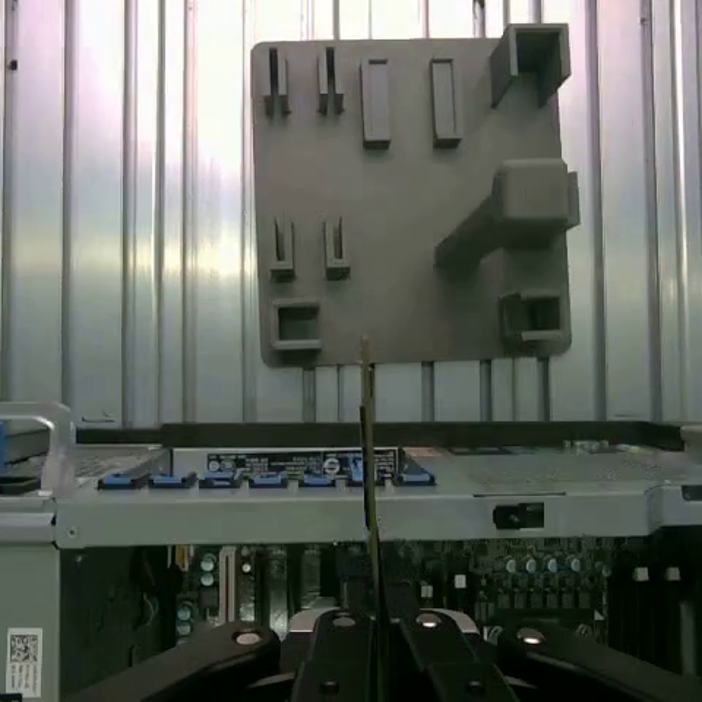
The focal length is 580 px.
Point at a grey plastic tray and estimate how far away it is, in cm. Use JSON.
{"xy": [399, 149], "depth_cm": 38.4}
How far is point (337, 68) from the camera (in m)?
0.38
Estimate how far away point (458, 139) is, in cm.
37.7
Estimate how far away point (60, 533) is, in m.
0.21
